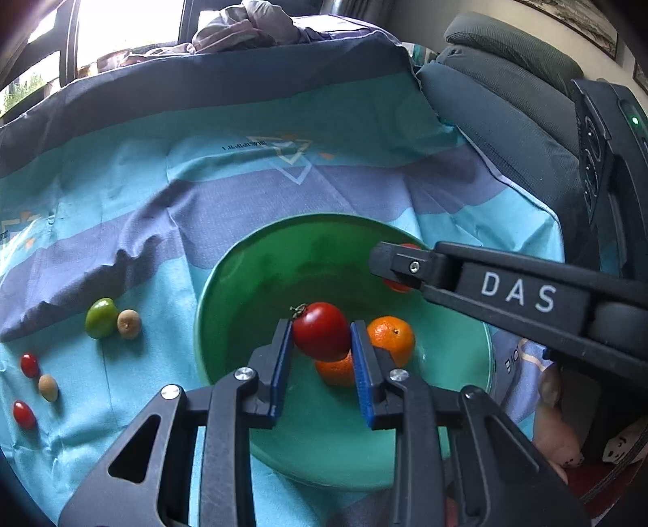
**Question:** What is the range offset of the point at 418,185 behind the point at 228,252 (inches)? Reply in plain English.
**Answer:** The distance from the camera to the point at 418,185 exceeds that to the point at 228,252 by 13.0 inches.

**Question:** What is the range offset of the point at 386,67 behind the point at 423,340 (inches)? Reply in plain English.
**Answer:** The distance from the camera to the point at 386,67 exceeds that to the point at 423,340 by 9.3 inches.

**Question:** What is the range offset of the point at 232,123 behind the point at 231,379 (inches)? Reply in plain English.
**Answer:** The distance from the camera to the point at 232,123 exceeds that to the point at 231,379 by 14.2 inches.

